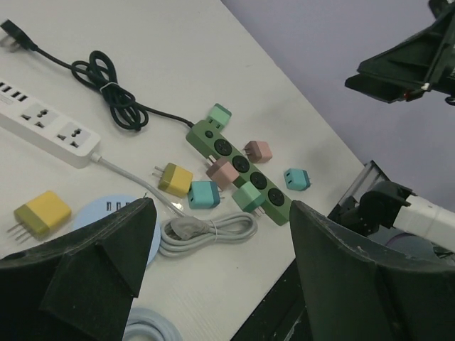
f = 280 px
Distance check: which is farther from the gripper's fingertips, the green power strip or the round blue socket hub?
=> the green power strip
To put the round blue socket hub where the yellow plug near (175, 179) is, should it go right or left in the photo?
=> right
